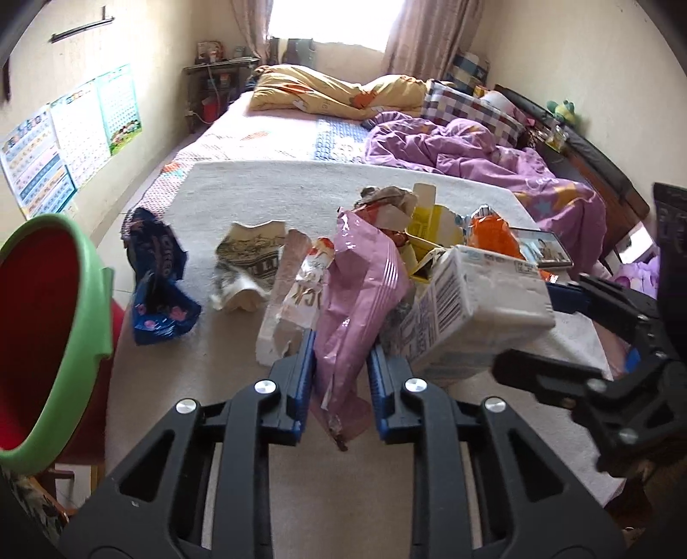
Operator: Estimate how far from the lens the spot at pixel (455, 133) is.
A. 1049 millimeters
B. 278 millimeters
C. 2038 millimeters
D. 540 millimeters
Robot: A. 1049 millimeters
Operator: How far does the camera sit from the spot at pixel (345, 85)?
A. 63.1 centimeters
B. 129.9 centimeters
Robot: B. 129.9 centimeters
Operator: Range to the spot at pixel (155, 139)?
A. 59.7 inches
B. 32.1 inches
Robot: A. 59.7 inches
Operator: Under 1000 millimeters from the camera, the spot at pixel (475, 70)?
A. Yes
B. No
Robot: B. No
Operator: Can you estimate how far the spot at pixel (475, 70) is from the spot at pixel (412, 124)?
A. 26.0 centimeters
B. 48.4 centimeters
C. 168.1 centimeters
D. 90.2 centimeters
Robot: C. 168.1 centimeters
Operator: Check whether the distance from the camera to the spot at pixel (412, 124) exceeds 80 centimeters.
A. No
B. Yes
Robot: B. Yes
